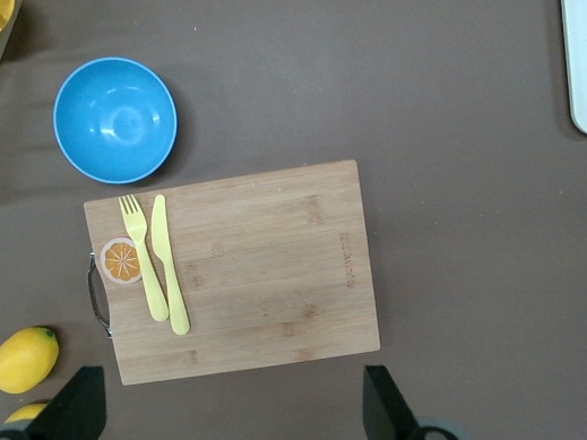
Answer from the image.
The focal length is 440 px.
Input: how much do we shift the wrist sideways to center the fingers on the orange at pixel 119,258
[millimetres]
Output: left by 162 millimetres
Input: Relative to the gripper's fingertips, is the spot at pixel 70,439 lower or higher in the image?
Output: lower
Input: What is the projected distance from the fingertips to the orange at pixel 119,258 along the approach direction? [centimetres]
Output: around 36.0 centimetres
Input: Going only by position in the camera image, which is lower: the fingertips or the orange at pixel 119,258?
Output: the fingertips
